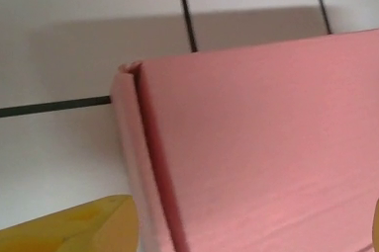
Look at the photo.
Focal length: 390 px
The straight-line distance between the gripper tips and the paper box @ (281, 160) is 3 inches.
